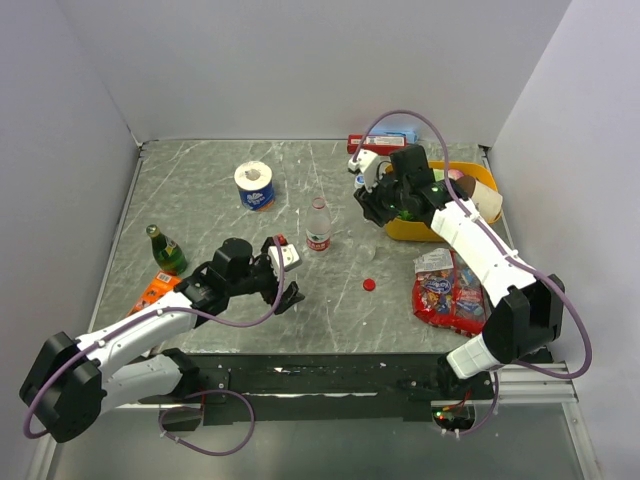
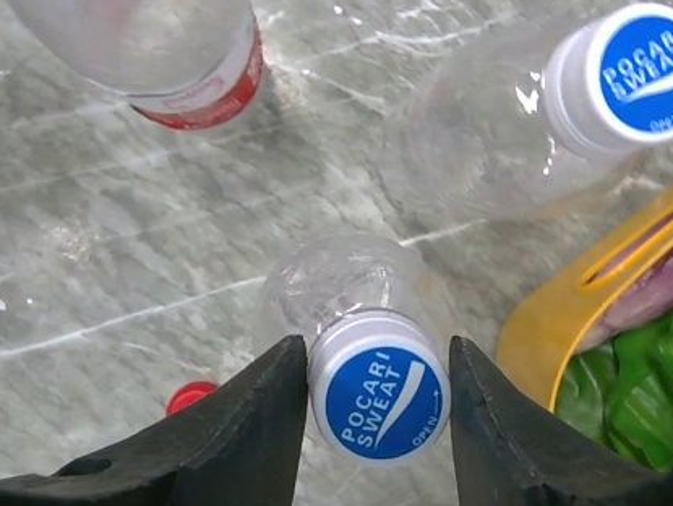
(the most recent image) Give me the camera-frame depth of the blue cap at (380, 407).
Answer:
about 131 mm
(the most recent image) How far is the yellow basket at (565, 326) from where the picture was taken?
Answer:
about 250 mm
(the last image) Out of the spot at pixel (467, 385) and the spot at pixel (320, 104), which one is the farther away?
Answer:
the spot at pixel (320, 104)
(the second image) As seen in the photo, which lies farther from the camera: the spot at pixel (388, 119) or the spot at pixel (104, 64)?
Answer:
the spot at pixel (388, 119)
